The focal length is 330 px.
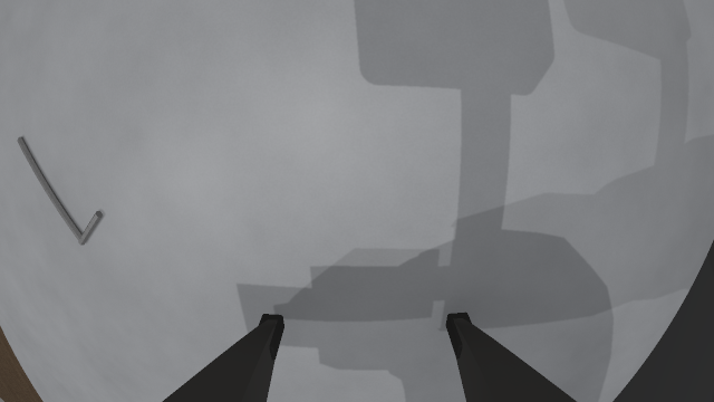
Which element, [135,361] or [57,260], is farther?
[135,361]

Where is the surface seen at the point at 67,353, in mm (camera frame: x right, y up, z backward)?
(-237, -124, -176)

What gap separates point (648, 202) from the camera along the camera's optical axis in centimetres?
11.6

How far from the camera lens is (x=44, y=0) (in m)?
0.09

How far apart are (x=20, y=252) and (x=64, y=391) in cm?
18.3

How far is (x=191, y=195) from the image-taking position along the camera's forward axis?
0.406ft

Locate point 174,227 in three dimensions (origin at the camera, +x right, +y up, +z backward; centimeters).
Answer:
(-8.0, -1.1, -12.9)

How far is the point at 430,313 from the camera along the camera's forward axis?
138 millimetres

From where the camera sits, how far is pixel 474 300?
0.14 meters

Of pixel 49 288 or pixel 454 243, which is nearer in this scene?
pixel 454 243

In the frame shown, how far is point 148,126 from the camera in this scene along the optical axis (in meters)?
0.12

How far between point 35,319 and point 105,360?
8.7 centimetres

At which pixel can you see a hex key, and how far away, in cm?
(56,200), 12.6 cm

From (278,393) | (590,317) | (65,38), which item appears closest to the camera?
(65,38)

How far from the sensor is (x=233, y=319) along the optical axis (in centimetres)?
14.5

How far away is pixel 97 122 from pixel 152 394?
18.8cm

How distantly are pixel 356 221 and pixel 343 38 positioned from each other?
0.218ft

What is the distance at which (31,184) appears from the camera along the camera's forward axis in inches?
4.98
